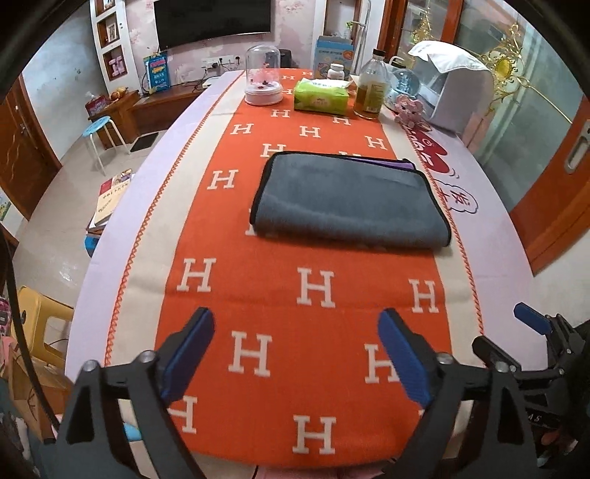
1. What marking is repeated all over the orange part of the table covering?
White letter H
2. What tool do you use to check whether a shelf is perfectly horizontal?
A spirit level
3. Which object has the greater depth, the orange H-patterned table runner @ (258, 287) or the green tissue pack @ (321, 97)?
the green tissue pack
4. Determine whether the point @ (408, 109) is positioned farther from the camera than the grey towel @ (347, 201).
yes
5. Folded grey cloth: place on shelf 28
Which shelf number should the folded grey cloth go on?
Shelf 28
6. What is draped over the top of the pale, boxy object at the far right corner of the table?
A white cloth
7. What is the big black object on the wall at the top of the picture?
It is a flat-screen television.
